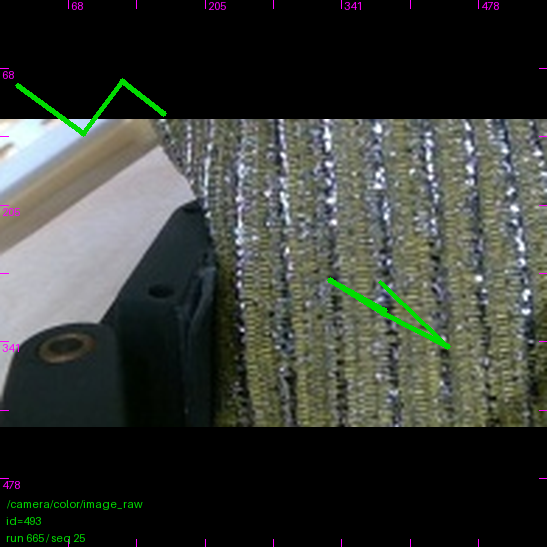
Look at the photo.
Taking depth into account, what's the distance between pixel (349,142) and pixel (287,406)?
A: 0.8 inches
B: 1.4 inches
B
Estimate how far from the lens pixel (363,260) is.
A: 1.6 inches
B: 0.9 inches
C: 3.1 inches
C
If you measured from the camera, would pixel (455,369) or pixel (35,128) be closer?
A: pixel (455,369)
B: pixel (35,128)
A
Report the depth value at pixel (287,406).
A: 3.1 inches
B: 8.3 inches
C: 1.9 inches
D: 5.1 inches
A
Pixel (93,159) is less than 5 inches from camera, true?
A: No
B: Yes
A
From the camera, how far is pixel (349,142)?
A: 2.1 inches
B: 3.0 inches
B
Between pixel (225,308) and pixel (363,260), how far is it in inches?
0.7 inches
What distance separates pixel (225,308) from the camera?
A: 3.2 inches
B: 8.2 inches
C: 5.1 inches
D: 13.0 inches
A
